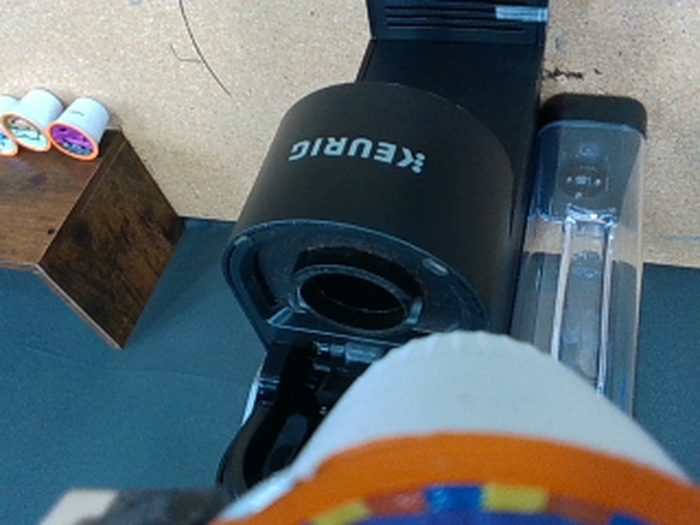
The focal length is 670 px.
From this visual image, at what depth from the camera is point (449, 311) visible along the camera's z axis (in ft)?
0.968

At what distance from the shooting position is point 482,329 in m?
0.280

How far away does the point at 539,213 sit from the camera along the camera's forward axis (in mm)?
464

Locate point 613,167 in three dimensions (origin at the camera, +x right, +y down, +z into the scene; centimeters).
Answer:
(17.7, -6.6, 47.2)

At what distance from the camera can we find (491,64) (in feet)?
1.453

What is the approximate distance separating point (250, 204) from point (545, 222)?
0.813ft

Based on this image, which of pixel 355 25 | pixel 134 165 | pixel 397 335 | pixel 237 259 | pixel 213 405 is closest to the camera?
pixel 237 259

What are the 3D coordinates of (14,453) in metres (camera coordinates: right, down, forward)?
(-0.344, 0.190, 0.669)

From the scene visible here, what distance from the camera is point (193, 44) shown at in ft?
1.858

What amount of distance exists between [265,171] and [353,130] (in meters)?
0.043

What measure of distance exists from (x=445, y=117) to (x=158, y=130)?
0.466m

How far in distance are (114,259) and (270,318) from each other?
427 mm

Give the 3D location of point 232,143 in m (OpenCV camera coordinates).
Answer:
(-0.126, -0.117, 0.661)

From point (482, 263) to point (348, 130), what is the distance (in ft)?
0.250

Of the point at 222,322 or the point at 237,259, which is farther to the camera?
the point at 222,322

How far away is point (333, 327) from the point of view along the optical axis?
320 mm

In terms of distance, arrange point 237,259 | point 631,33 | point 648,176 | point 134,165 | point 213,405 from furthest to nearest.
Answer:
point 134,165 > point 213,405 > point 648,176 > point 631,33 > point 237,259

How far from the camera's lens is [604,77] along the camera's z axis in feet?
1.609

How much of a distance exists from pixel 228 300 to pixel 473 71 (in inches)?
15.34

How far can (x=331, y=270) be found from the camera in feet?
0.903

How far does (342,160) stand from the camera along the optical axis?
26.3 centimetres

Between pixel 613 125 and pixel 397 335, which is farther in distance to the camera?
pixel 613 125

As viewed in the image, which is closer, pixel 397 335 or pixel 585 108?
pixel 397 335
